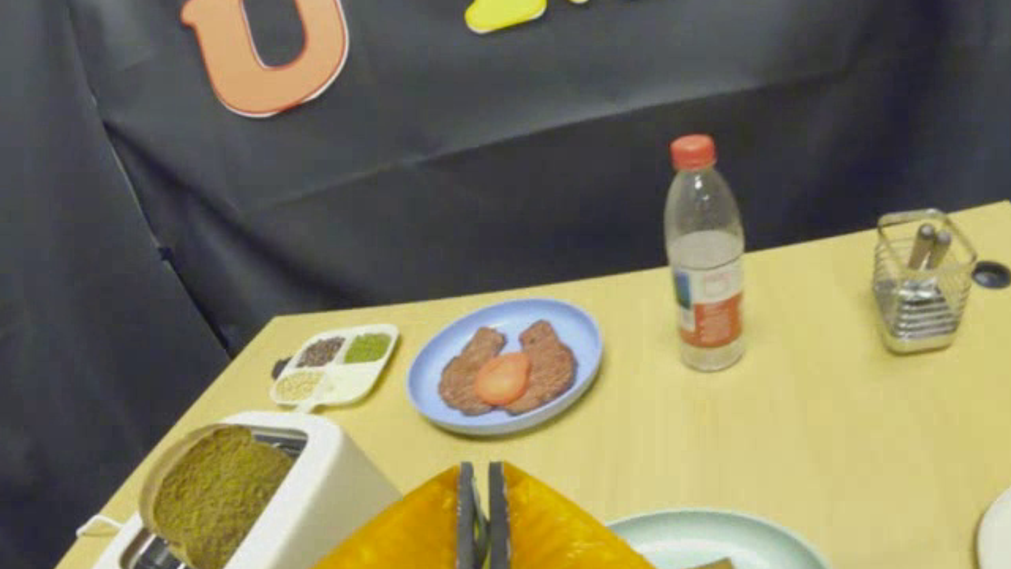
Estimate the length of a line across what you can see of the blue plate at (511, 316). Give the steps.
Actual span ≈ 20.8 cm
Edges: (411, 400), (600, 337)
Span in pixels = √((600 - 411)² + (400 - 337)²) = 199 px
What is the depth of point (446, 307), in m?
0.695
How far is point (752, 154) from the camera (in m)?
0.651
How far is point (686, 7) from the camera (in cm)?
58.4
